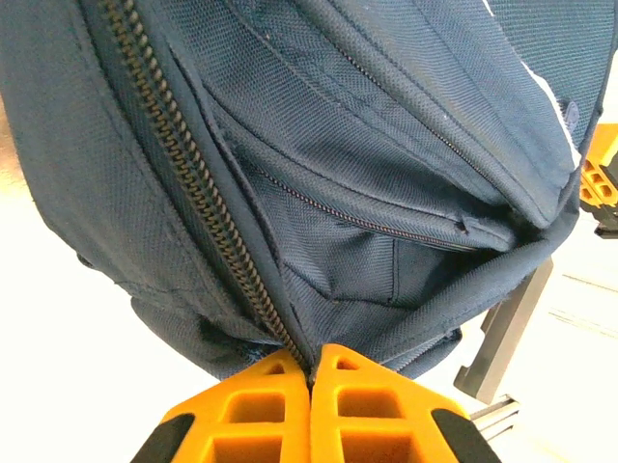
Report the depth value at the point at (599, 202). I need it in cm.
Roughly 29.5 centimeters from the viewpoint.

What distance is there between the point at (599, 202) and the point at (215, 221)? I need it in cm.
I get 33.6 centimeters.

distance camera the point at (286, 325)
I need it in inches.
Its depth is about 3.1 inches.

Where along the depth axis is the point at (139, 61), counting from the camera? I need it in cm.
5.9 centimeters.

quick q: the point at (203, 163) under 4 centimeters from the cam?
no

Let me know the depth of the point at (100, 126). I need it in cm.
Depth: 6.7 centimeters.

